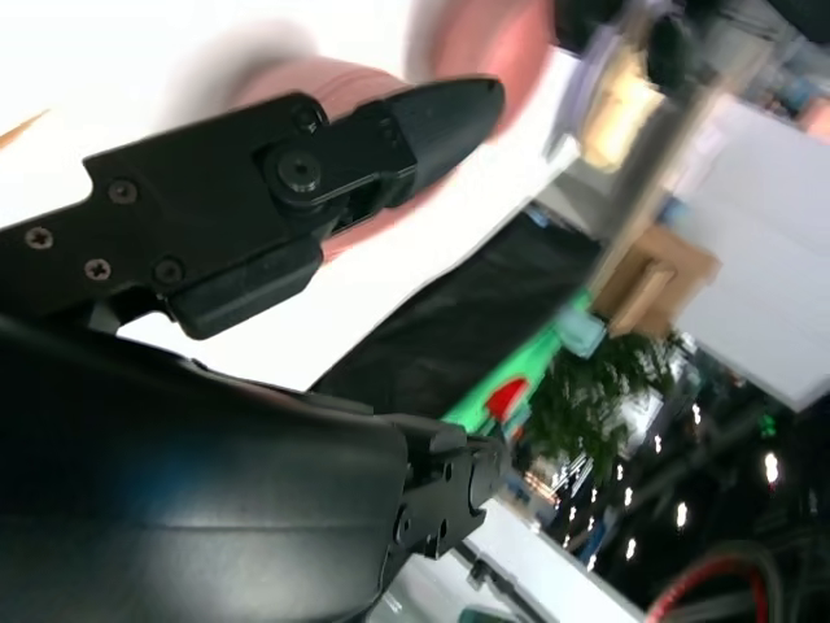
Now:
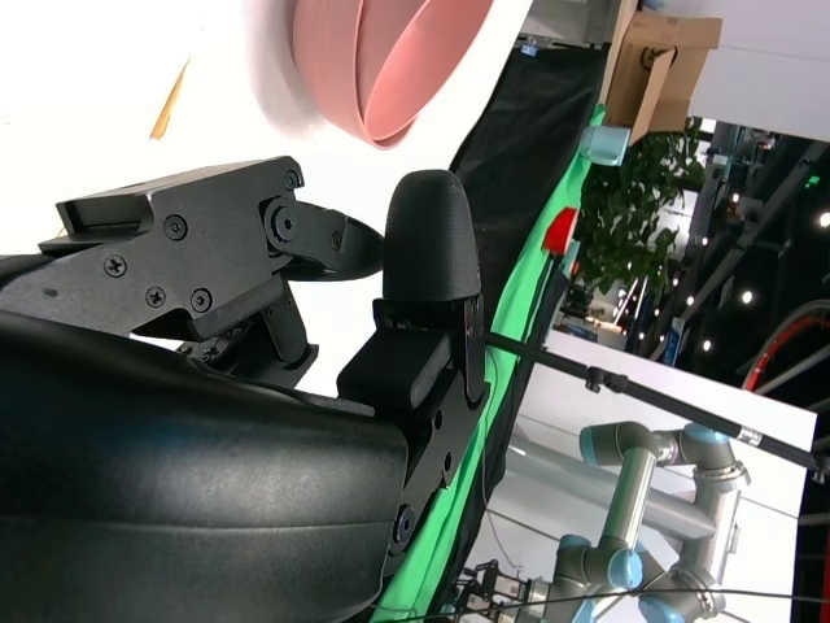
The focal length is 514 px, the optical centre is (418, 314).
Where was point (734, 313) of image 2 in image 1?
[665, 528]
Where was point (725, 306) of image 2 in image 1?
[658, 519]
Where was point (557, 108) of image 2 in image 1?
[543, 280]
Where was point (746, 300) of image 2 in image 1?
[679, 520]
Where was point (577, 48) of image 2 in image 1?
[583, 237]
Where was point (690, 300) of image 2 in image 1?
[628, 498]
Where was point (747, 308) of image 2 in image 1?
[678, 529]
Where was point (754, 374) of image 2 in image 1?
[664, 601]
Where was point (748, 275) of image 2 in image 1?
[688, 497]
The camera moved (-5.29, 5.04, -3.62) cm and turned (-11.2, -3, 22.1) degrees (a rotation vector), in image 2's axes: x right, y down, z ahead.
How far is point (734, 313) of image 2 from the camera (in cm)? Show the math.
Match in image 1: (665, 528)
Lens distortion: small
Corrected for the turn = (665, 528) rotated by (11.2, 3, -22.1) degrees = (731, 315)
Parallax in x = 731 - 734 = -3 px, too small to triangulate
Depth: about 460.9 cm
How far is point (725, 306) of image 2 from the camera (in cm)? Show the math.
Match in image 1: (658, 519)
Lens distortion: small
Corrected for the turn = (658, 519) rotated by (11.2, 3, -22.1) degrees = (722, 309)
Parallax in x = 722 - 725 = -3 px, too small to triangulate
Depth: about 463.5 cm
